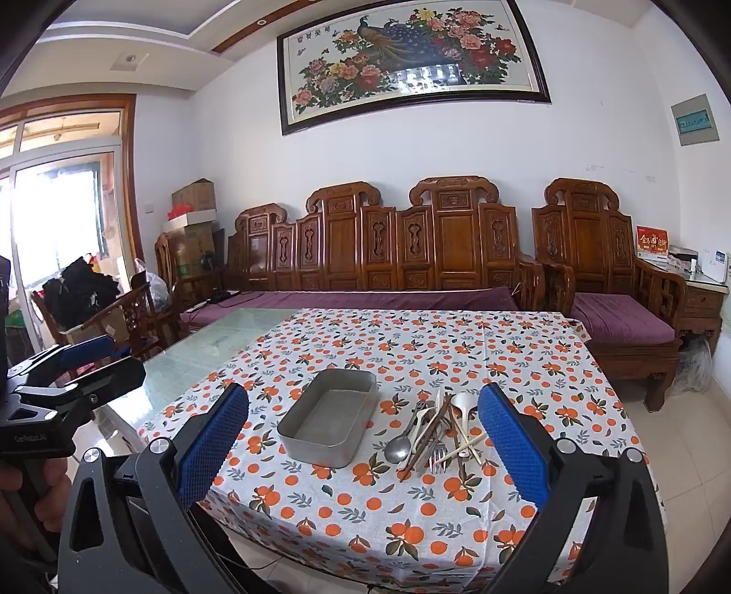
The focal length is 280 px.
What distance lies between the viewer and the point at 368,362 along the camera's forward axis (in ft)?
2.260

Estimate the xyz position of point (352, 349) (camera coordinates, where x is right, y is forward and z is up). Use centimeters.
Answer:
(-3.1, 76.4, -11.3)

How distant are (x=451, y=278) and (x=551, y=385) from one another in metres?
1.101

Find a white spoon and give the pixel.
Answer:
[464,402]

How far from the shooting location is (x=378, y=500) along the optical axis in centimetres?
32.1

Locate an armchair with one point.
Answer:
(607, 283)

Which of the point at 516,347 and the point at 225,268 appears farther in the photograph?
the point at 225,268

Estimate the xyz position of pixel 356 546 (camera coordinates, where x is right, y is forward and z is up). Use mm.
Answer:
(-10, 255, -294)

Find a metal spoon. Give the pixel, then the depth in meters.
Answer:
[397,448], 0.411 meters

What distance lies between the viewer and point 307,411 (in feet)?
1.664

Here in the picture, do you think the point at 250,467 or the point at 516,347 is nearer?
the point at 250,467

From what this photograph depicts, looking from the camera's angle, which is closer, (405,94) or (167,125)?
(405,94)

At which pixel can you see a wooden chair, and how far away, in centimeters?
[136, 311], 108.9 centimeters

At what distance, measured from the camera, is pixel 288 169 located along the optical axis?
180.8 centimetres

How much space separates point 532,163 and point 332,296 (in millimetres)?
1455

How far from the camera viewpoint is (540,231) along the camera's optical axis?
4.311 ft

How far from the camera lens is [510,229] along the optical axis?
4.501 feet

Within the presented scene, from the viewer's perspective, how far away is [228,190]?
6.739 feet

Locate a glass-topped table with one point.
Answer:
(219, 343)

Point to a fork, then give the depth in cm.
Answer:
[438,454], 38.6 cm

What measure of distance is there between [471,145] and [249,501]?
1801 millimetres

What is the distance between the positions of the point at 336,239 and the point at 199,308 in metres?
1.050

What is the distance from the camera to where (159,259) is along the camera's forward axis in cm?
188.1
